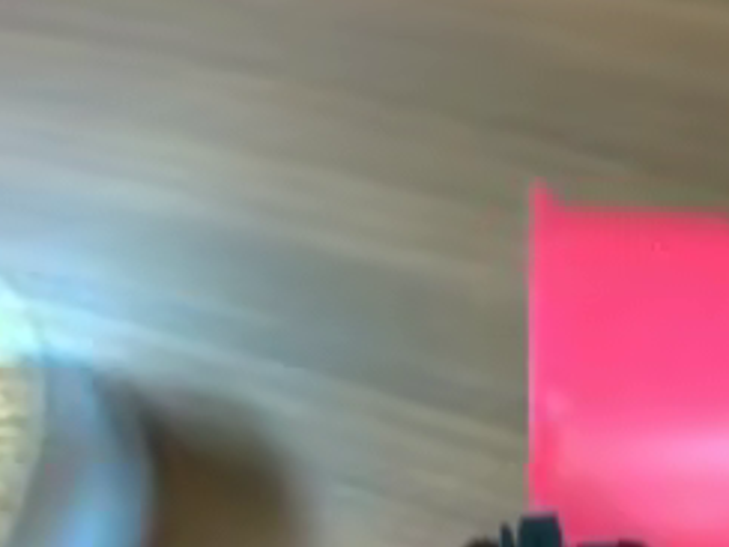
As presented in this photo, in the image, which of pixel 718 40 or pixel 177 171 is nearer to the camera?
pixel 718 40

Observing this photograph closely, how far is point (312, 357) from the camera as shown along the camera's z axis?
42.1cm

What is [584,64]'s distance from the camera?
1.477ft

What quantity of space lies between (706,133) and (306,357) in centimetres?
20.2

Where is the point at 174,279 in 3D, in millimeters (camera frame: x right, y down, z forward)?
(-81, 2, 455)

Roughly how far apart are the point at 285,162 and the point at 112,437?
0.472 feet

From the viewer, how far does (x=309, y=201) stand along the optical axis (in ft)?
1.494

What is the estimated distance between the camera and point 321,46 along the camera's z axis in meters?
0.494

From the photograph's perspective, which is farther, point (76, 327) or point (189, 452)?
point (76, 327)

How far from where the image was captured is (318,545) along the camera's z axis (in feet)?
1.266

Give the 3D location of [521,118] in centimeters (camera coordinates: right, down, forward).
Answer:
(7.4, -7.3, 44.6)

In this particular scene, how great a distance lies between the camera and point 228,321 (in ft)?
1.440

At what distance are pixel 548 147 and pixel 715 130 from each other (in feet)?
0.252

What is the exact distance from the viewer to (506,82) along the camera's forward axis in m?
0.457

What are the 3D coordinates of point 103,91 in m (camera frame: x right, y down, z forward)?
(-0.127, -0.092, 0.514)

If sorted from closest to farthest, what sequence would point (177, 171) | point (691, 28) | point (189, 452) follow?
point (189, 452), point (691, 28), point (177, 171)

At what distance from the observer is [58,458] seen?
36.5cm

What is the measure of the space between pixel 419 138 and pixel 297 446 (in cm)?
15.0

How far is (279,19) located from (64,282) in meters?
0.165

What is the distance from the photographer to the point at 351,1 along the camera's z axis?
50.2 cm

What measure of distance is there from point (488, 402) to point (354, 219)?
0.108 meters

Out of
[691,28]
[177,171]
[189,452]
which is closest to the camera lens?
[189,452]

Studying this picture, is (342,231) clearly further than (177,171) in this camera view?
No
